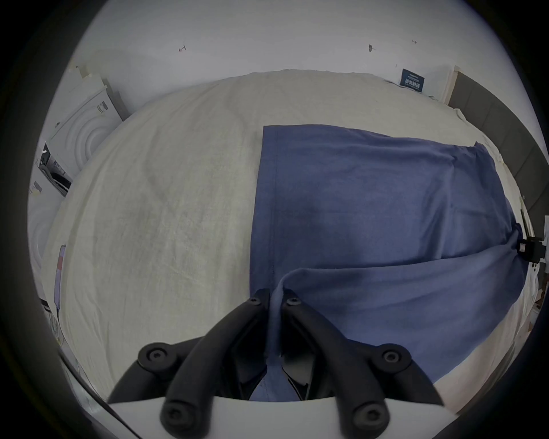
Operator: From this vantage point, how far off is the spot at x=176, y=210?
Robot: about 16.3 cm
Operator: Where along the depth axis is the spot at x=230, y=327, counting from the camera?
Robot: about 6.3 cm
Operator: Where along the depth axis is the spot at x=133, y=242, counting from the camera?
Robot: about 14.9 cm
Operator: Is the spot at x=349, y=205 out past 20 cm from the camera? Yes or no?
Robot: no
